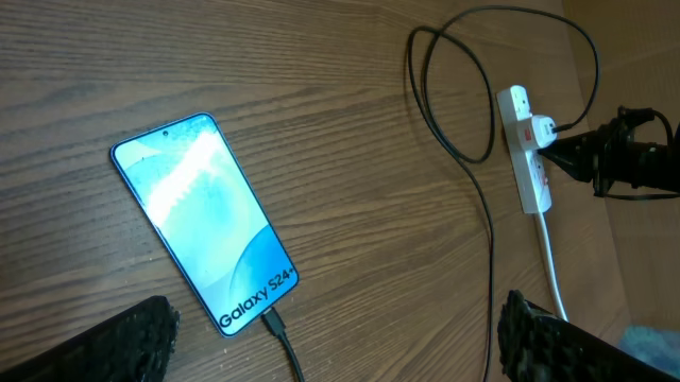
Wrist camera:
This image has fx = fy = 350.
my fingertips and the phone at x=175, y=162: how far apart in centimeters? 19.9 cm
